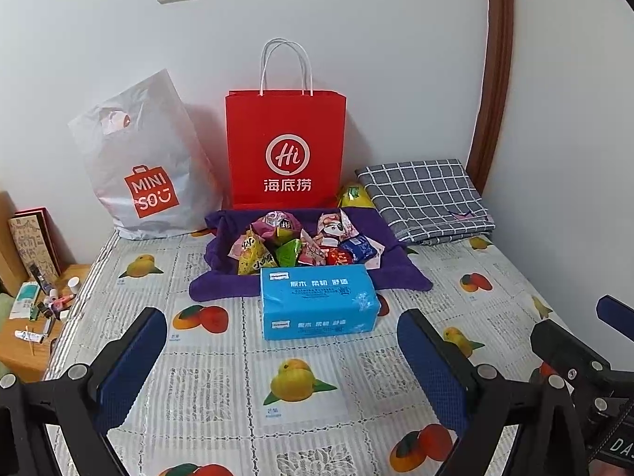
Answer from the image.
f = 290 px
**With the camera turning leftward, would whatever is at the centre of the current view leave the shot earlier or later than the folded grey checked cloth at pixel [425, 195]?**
Later

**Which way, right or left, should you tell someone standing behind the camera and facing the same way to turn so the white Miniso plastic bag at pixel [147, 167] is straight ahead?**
Left

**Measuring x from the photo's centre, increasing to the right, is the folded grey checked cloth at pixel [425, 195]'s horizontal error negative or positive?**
Positive

